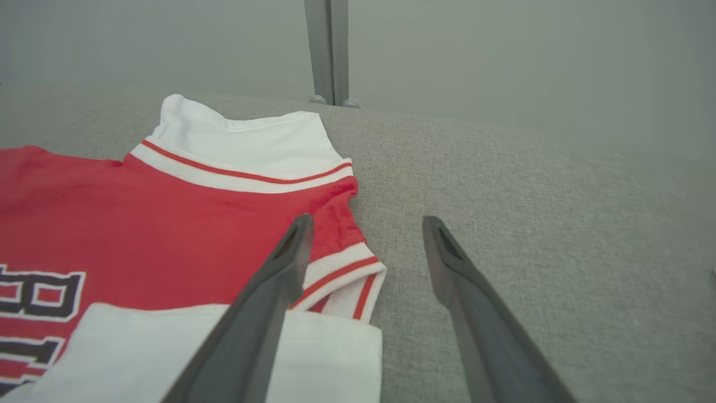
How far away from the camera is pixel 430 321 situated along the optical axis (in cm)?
13.0

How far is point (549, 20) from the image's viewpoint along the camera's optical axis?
0.413 meters

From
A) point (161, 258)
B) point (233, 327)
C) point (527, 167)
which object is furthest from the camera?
point (527, 167)

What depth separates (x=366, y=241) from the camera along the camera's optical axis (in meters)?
0.163

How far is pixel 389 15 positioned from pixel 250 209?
43.9 cm

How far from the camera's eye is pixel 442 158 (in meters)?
0.230

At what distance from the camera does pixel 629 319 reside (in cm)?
13.1

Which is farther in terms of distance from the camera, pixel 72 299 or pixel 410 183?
pixel 410 183

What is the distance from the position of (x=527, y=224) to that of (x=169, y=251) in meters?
0.215

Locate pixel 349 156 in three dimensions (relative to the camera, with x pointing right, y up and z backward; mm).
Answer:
(-6, 36, -229)

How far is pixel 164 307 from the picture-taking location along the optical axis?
0.135 m

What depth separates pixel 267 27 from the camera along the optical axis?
1.692 ft

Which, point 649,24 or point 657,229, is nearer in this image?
point 657,229

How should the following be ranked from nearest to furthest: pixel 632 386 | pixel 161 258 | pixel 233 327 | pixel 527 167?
pixel 233 327, pixel 632 386, pixel 161 258, pixel 527 167

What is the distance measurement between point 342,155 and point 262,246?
104mm

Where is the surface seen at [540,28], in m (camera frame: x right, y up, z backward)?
(0.287, 0.268, -0.422)

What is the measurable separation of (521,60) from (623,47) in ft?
0.482

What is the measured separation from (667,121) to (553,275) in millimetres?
563

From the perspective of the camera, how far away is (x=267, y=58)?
0.558 m

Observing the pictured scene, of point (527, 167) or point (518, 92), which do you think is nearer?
point (527, 167)

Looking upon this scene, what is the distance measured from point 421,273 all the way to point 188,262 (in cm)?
12.7

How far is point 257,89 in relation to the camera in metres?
0.604

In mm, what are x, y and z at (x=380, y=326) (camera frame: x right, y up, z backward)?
(11, -59, -128)
